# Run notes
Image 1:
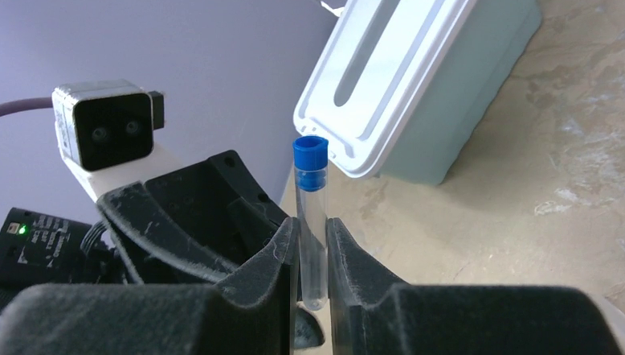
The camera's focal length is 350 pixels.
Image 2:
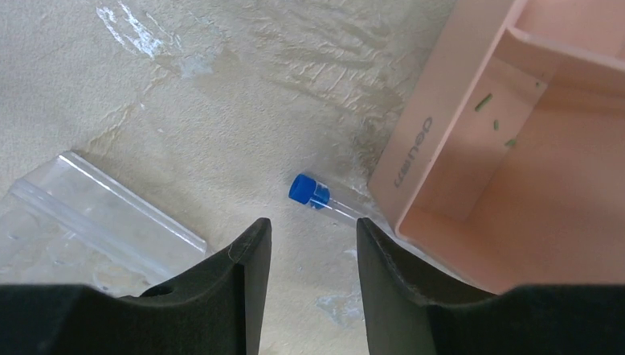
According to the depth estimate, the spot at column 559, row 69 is 5.1 in from the camera.
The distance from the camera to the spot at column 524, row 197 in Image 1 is 14.8 in.
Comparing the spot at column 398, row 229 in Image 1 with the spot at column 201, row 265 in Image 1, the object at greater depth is the spot at column 398, row 229 in Image 1.
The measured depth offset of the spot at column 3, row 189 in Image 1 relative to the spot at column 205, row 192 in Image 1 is 15.5 in.
